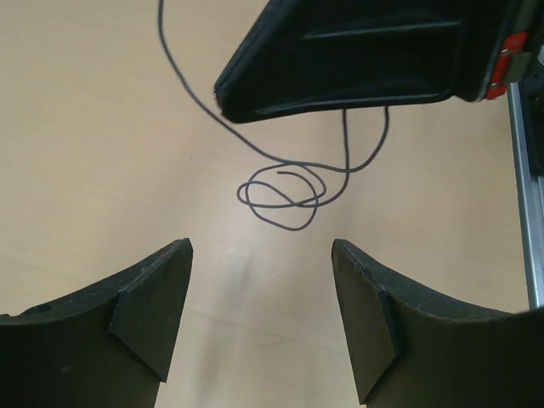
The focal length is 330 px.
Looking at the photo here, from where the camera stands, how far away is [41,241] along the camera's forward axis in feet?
0.920

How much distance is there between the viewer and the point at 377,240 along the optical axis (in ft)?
1.004

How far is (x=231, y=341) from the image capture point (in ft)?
0.845

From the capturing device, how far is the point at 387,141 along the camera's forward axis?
0.359m

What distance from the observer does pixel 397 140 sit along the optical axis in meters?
0.361

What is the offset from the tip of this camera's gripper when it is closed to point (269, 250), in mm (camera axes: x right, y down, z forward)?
(2, 20, 144)

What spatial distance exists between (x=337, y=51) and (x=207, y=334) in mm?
224

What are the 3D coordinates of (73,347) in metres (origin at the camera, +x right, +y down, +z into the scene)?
(-0.038, 0.026, 0.063)

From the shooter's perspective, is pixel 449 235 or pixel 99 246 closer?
pixel 99 246

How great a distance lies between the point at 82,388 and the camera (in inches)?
2.72

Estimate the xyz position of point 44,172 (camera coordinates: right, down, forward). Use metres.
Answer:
(-0.216, -0.034, 0.309)

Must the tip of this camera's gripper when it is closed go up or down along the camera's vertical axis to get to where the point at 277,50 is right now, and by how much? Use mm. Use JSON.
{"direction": "up", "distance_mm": 66}

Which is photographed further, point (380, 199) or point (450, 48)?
point (380, 199)

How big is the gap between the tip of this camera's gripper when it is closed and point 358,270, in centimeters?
5.5

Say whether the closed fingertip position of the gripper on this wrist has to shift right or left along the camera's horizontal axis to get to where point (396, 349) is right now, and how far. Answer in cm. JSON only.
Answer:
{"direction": "right", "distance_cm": 3.3}

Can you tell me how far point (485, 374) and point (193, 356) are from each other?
0.239m

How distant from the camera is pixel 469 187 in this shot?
341 mm

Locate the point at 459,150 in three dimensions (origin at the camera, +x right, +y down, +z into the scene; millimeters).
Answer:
(202, -63, 361)

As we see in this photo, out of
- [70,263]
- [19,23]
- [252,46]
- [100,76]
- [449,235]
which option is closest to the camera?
[252,46]

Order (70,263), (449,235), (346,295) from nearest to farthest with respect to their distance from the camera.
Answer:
(346,295) < (70,263) < (449,235)

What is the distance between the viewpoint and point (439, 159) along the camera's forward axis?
35.4 cm

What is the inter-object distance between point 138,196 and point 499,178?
0.368 m

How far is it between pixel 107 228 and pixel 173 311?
7.93 inches

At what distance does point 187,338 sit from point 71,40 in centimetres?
37.2

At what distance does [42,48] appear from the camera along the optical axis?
38.0 centimetres

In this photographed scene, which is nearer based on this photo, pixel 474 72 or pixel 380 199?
pixel 474 72

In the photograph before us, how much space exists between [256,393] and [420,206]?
0.225m
